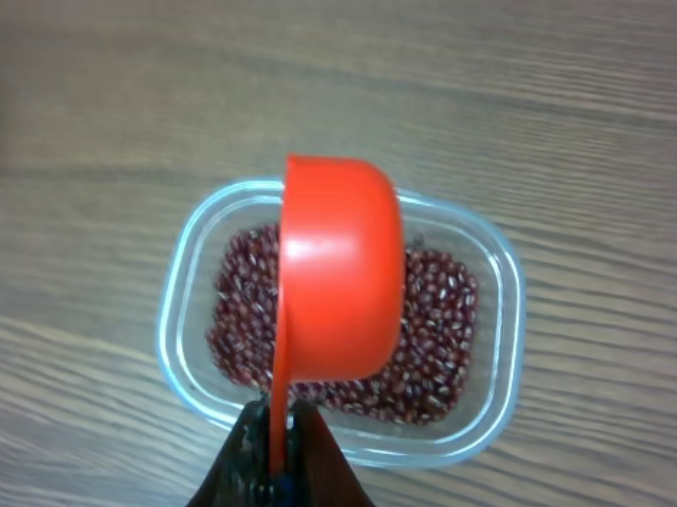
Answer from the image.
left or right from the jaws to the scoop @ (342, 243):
right
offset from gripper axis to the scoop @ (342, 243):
11 millimetres right, then 32 millimetres up
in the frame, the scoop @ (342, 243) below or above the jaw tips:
above
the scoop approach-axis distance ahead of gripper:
22 millimetres
